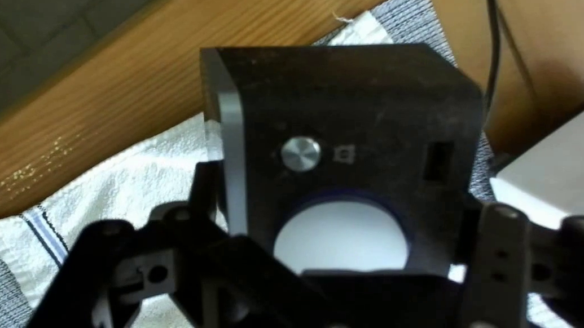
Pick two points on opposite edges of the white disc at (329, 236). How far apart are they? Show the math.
Real size ~ 3.7 cm
Endpoints: (277, 238), (403, 234)
Apparent size = sqrt((403 - 277)**2 + (238 - 234)**2) = 126 px
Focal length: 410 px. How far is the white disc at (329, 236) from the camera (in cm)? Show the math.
Depth = focal length * real size / apparent size = 410 * 3.7 / 126 = 12.0 cm
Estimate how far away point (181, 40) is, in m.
0.26
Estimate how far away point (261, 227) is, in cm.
12.7
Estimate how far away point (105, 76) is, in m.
0.27
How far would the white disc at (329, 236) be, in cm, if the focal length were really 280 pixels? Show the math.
Depth = focal length * real size / apparent size = 280 * 3.7 / 126 = 8.2 cm
